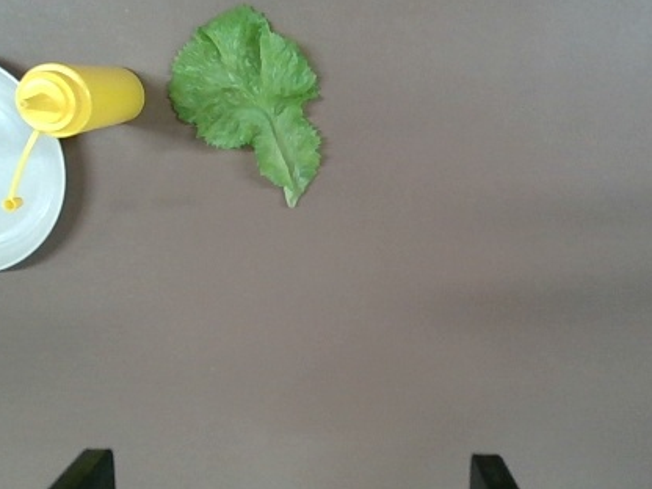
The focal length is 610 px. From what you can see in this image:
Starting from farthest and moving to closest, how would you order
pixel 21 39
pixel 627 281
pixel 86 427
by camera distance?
pixel 86 427 → pixel 627 281 → pixel 21 39

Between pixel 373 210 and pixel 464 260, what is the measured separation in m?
0.099

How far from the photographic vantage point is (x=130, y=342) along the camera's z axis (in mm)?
594

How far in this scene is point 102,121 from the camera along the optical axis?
1.470 feet

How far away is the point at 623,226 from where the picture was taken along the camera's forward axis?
22.03 inches

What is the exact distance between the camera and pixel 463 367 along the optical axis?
59.9 centimetres

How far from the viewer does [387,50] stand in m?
0.520

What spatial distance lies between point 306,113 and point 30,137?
240mm

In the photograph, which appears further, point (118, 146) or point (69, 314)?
point (69, 314)

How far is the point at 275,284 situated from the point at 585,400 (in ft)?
1.102

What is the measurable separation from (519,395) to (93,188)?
0.458m

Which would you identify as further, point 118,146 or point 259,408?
point 259,408

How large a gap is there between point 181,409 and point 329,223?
0.803 ft

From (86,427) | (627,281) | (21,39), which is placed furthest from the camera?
(86,427)

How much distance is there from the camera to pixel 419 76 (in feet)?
1.723

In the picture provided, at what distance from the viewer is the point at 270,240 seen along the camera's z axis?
22.28 inches

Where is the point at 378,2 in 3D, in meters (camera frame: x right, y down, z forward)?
(0.044, -0.204, 0.510)

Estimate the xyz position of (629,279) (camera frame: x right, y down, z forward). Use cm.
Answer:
(29.1, 3.4, 57.3)

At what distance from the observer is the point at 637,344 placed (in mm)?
591

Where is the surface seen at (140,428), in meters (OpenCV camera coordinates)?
(-0.189, 0.188, 0.620)

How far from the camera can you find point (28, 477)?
0.635 metres

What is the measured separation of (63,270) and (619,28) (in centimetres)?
54.5
